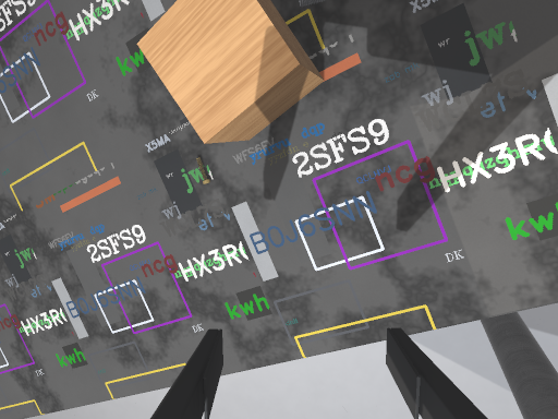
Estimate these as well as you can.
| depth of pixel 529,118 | 0.179 metres. |
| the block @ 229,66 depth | 0.160 metres. |
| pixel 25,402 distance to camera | 0.343 metres. |
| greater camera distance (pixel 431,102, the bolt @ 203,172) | The bolt @ 203,172. |
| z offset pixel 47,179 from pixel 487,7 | 0.104 metres. |
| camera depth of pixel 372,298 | 0.222 metres. |
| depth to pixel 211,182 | 0.238 metres. |
